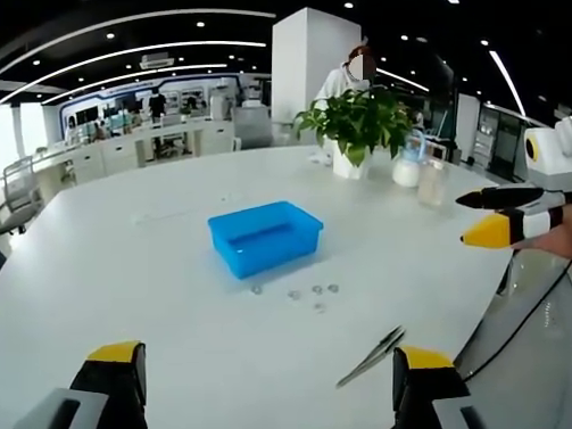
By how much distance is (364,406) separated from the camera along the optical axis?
0.180 m

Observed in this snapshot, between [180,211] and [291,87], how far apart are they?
272.8 centimetres

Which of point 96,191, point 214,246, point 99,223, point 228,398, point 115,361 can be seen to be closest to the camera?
point 115,361

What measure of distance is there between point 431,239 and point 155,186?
786 mm

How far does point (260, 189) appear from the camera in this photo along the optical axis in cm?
66.1

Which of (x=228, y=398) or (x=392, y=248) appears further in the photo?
(x=392, y=248)

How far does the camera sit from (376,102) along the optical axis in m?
0.675

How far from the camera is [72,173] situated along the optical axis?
1641mm

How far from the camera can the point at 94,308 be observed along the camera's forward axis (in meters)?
0.259

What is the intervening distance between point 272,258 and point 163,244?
0.219 meters

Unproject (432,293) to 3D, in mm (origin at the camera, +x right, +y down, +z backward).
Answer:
(245, 125, -329)

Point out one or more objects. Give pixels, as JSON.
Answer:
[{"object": "container", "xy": [264, 236]}]

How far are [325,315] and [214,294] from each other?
15.9 cm

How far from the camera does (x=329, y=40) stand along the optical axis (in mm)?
2400

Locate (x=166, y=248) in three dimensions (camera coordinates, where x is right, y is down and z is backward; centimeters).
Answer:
(-22.2, 6.2, -40.5)

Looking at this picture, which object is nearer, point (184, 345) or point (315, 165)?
point (184, 345)

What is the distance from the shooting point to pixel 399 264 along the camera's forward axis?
0.394 meters

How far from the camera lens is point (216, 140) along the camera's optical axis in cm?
242.6
